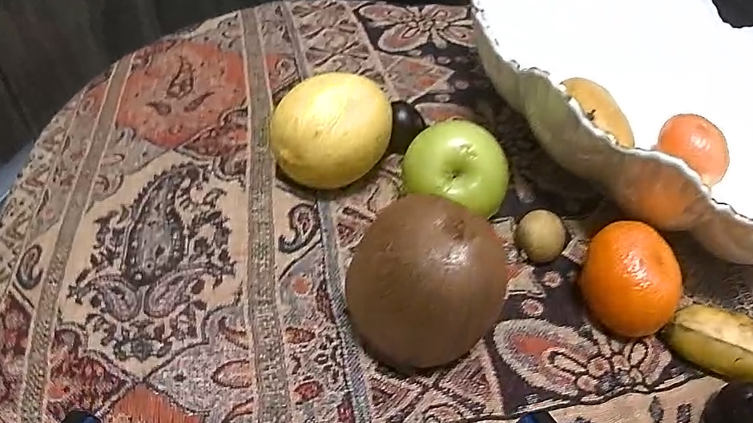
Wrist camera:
If one sentence says the banana is not left of centre and another says the banana is not right of centre, which sentence is wrong, the first or the second?
1) the first
2) the second
Answer: 2
If someone meant to list the banana and the yellow fruit seen at (329, 130) from left to right but mistakenly went right to left, which would they name first, the banana or the yellow fruit seen at (329, 130)?
1) the yellow fruit
2) the banana
Answer: 2
Sweeping your eyes across the image from right to left, which do you reach first, the yellow fruit seen at (329, 130) or the green apple?
1) the green apple
2) the yellow fruit
Answer: 1
Using the usual image convention with the origin at the top-left corner, which has a greater row index: the green apple or the banana?
1) the green apple
2) the banana
Answer: 2
